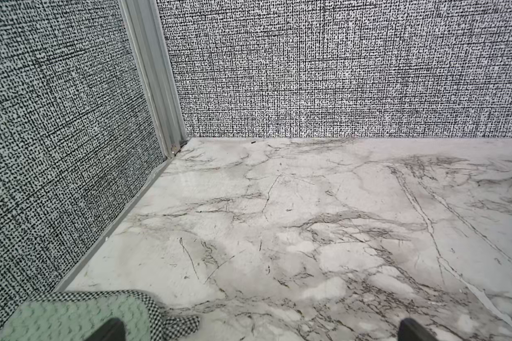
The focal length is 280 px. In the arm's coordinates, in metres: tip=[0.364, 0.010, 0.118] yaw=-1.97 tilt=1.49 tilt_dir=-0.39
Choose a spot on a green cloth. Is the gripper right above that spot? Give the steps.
Green cloth: pixel (57, 333)
Where the gripper would land: below the picture
Error right in the picture ≈ -0.156 m
Error up in the picture ≈ 0.062 m
Picture right, in the arm's axes = (cos(yaw), sin(yaw)) = (cos(-1.97), sin(-1.97)) = (-0.389, -0.921)
Picture up, in the arm's axes = (-sin(yaw), cos(yaw)) = (0.921, -0.389)
Move = error right · picture right + error up · picture up = -0.156 · (-0.389, -0.921) + 0.062 · (0.921, -0.389) = (0.118, 0.120) m
New position = tip + move = (0.364, 0.010) + (0.118, 0.120) = (0.482, 0.130) m
Length of the move = √(0.118² + 0.120²) = 0.168 m
Lined up (within 0.02 m)? 0.168 ≥ 0.02, so no
